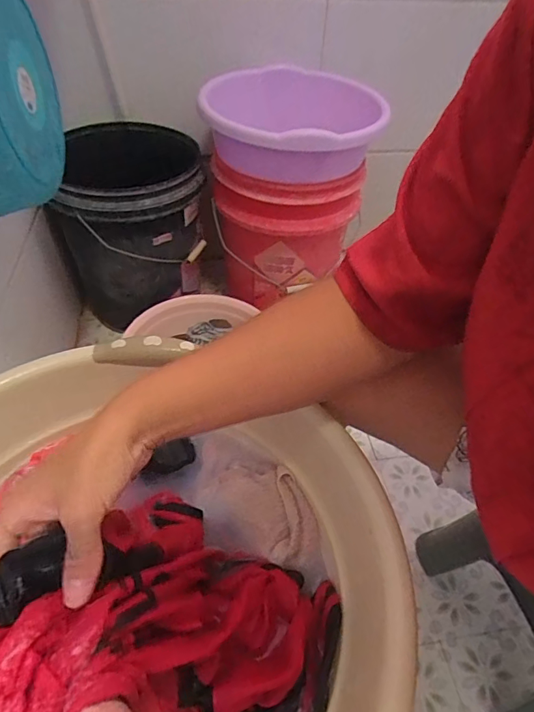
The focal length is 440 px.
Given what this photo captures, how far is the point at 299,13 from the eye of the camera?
0.859 metres

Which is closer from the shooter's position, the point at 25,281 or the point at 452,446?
the point at 452,446

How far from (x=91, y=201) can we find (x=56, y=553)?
684 mm

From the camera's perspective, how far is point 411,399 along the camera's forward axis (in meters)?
0.387

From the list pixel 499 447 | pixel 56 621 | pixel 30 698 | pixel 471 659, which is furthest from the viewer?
pixel 471 659

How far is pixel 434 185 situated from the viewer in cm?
25.3

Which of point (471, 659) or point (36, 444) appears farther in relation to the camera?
point (471, 659)

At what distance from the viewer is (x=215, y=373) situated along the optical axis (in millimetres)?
302

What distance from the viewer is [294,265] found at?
94.1 centimetres

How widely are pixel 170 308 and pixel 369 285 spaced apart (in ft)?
2.448

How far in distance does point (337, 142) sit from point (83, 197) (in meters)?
0.453

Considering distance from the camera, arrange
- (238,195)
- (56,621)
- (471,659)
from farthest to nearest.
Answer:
(238,195) > (471,659) > (56,621)

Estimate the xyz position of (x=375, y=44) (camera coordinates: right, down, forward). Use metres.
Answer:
(0.221, -0.634, 0.899)

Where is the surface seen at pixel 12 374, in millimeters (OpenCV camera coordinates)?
(-241, 18, 417)

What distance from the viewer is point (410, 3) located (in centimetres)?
86.6

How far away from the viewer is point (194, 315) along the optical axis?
3.345 ft

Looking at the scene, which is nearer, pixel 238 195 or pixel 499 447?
pixel 499 447

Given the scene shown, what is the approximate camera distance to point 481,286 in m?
0.246

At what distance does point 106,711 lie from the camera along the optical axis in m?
0.209

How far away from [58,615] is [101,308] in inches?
34.49

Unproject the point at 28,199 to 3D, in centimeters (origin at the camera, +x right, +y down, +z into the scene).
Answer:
(-25.9, -17.0, 48.0)

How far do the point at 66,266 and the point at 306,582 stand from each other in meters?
0.790

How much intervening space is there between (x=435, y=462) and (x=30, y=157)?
52.0 cm
